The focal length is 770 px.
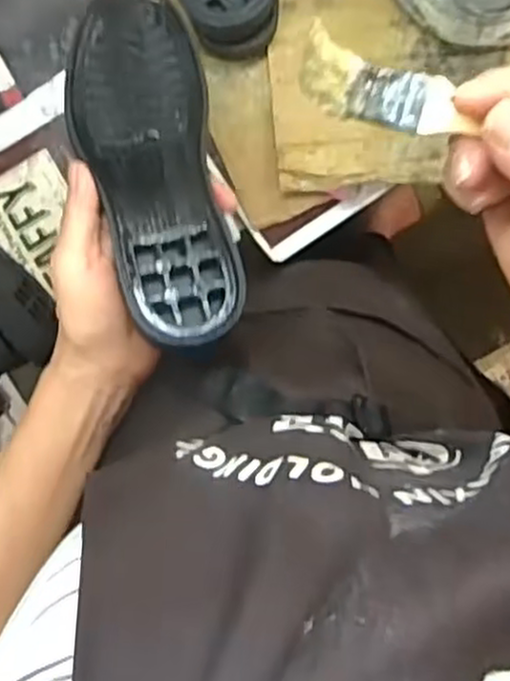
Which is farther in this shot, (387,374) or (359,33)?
(359,33)

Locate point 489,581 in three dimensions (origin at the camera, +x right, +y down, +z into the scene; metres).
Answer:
(0.067, 0.069, 0.229)

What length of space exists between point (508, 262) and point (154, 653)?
9.14 inches

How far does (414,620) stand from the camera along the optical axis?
8.61 inches

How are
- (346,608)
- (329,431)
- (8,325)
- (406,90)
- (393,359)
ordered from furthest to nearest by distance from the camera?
(8,325) → (393,359) → (329,431) → (406,90) → (346,608)

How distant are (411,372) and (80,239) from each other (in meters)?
0.202

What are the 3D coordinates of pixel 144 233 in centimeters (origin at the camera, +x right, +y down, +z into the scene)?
(-5.9, -5.7, 40.2)

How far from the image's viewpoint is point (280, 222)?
0.576 m

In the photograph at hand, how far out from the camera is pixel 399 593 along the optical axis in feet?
0.738

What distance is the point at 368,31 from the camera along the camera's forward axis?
1.808 feet

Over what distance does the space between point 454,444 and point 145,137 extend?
233 mm

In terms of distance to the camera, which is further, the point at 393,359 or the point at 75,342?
the point at 393,359

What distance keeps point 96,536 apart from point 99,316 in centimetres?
14.6

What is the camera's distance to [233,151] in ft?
1.859

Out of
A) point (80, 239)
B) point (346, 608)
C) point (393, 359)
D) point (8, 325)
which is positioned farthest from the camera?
point (8, 325)

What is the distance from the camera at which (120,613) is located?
252 mm

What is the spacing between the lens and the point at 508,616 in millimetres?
231

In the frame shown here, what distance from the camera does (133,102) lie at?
0.438m

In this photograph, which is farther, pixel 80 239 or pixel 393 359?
pixel 393 359

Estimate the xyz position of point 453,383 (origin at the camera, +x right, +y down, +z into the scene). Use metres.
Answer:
(0.118, 0.025, 0.469)

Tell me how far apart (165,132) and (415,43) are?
229 millimetres

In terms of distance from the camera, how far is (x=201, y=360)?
438mm

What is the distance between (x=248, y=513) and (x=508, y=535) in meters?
0.091
